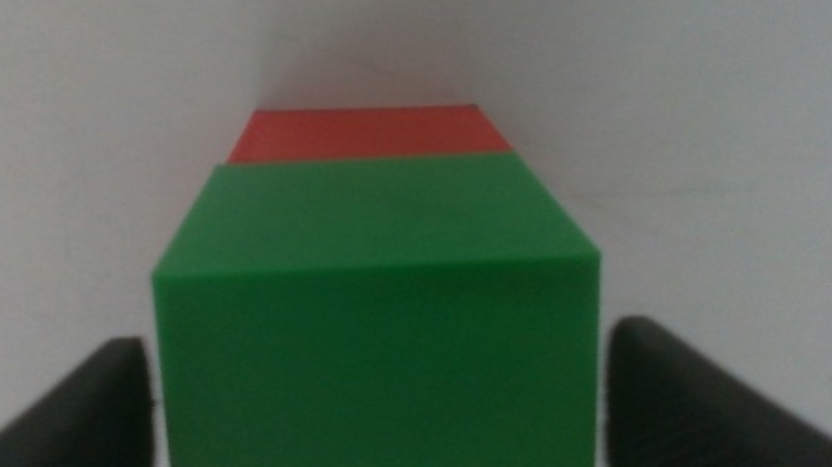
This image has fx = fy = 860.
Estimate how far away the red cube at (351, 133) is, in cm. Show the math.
Real size ≈ 5.1 cm
Edge pixels: (240, 137), (495, 130)
Size in pixels = sqrt((495 - 240)^2 + (137 - 130)^2) = 255 px
Distance = focal length * real size / size in pixels = 860 * 5.1 / 255 = 17.2 cm
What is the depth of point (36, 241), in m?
0.189
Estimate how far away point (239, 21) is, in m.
0.180
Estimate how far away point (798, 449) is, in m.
0.082
